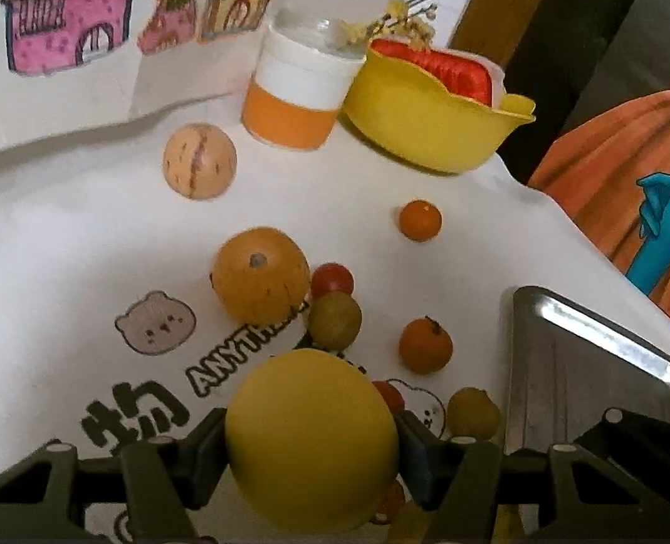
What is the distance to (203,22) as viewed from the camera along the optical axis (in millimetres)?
268

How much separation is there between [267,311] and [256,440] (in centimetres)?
10.2

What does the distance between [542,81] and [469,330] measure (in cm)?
57.3

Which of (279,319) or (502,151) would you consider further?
(502,151)

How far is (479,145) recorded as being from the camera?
1.362 feet

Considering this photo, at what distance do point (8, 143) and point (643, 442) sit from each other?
12.35 inches

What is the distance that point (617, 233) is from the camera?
0.703m

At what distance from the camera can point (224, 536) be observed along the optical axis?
145 mm

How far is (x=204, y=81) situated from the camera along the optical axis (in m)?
0.316

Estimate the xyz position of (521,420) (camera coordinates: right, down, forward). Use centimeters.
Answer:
(10.5, 8.0, 23.4)

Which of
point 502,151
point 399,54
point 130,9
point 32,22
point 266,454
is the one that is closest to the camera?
point 266,454

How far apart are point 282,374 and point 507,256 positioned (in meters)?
0.317

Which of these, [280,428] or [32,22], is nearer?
[280,428]

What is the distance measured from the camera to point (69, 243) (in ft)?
0.713

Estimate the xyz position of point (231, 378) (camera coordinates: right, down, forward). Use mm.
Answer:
(-46, 47, 200)

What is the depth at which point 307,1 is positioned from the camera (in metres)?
0.357

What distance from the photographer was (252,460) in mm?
111

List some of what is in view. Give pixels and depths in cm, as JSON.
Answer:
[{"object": "big round yellow fruit", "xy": [311, 440], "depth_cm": 10.9}, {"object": "white tablecloth", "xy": [14, 261], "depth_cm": 19.3}, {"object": "shiny metal tray", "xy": [578, 368], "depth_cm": 30.1}]
